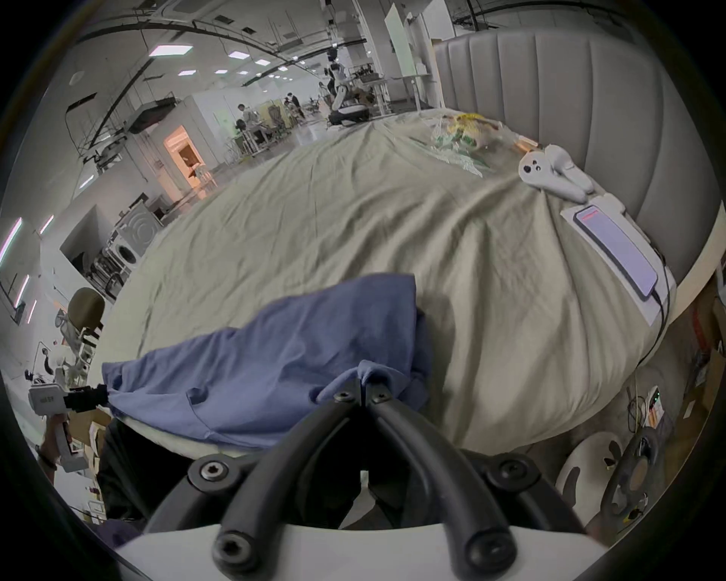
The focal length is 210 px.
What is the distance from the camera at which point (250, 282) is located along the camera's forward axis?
297 mm

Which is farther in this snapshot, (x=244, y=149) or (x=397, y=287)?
(x=244, y=149)

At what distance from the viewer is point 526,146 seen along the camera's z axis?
33.5 centimetres

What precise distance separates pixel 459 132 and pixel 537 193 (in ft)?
0.73

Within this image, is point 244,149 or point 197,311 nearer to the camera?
point 197,311

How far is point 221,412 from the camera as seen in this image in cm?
15.5

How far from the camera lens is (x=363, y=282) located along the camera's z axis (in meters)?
0.19

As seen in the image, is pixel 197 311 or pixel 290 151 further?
pixel 290 151

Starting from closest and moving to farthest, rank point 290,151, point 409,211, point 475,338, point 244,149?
point 475,338
point 409,211
point 290,151
point 244,149

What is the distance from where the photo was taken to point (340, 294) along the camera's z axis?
0.611ft

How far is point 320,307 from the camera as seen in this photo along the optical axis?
187 mm

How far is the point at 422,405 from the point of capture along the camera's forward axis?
14.1 centimetres

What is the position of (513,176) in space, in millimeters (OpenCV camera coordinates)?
(272, -207, 289)

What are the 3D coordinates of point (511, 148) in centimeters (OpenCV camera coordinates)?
(35.0, -33.6, 35.2)

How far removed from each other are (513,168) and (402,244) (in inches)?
12.04

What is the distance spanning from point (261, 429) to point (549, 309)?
0.28m

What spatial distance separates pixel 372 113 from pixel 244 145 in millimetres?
3842

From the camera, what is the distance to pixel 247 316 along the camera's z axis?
0.26 meters

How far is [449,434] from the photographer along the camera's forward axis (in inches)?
5.03

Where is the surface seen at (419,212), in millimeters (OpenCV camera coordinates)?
(80, -111, 284)

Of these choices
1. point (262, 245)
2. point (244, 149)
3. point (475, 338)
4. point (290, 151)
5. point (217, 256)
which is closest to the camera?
point (475, 338)

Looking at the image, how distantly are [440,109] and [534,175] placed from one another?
787 mm

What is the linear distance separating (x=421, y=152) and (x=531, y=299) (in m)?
0.41
